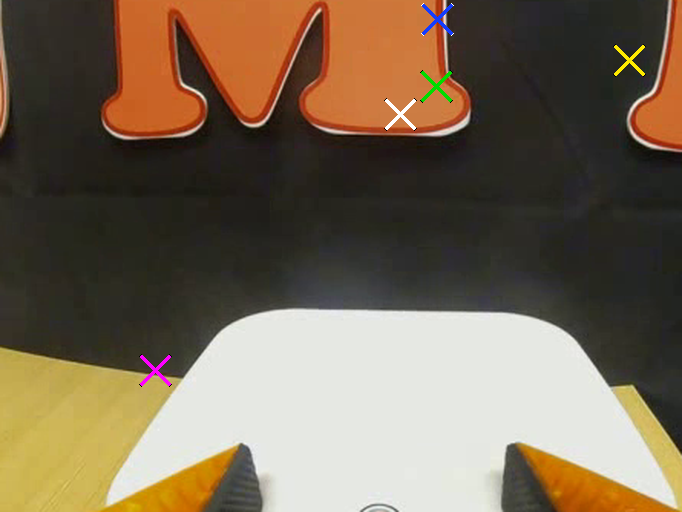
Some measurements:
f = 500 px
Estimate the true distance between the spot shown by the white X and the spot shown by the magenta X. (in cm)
48.7
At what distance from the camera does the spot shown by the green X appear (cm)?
36.6
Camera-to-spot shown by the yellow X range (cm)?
33.4
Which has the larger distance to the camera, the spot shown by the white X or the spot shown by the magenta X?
spot shown by the magenta X
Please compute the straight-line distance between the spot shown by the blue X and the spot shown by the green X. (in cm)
6.3
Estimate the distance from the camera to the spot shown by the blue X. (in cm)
33.6
